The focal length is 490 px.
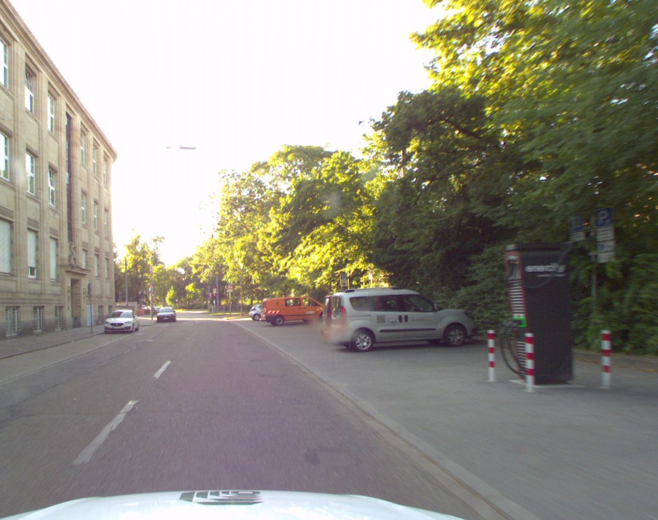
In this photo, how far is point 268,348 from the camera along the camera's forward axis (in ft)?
56.9

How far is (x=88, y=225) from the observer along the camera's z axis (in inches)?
1370

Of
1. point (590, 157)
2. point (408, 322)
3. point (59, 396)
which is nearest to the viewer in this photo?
point (59, 396)

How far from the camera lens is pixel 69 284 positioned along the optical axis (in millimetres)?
28695

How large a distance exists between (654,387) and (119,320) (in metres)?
25.9

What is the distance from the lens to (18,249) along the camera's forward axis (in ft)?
71.8

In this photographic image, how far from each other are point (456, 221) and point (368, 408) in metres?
13.6

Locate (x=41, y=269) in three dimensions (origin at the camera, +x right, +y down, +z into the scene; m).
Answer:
(-16.10, 0.41, 24.89)

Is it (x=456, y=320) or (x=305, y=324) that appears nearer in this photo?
(x=456, y=320)

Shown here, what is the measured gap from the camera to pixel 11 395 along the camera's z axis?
25.3 ft

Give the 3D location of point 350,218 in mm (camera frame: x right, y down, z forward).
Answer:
(878, -2425, 31638)

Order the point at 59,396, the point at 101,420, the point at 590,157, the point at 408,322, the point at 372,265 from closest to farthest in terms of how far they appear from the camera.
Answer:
the point at 101,420
the point at 59,396
the point at 590,157
the point at 408,322
the point at 372,265

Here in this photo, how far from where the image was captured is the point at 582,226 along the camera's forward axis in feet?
45.0

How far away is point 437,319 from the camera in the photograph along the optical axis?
15.8 meters

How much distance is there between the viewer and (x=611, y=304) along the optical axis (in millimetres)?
13255

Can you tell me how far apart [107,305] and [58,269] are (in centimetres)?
1118

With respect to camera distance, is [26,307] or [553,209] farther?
[26,307]

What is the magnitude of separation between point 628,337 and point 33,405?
12751mm

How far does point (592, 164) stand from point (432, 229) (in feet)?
22.7

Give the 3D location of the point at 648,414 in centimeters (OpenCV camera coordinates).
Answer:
(370, 189, 691)

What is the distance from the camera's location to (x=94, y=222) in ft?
118

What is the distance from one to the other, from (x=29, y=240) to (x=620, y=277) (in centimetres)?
2514

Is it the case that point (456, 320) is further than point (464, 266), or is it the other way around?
point (464, 266)
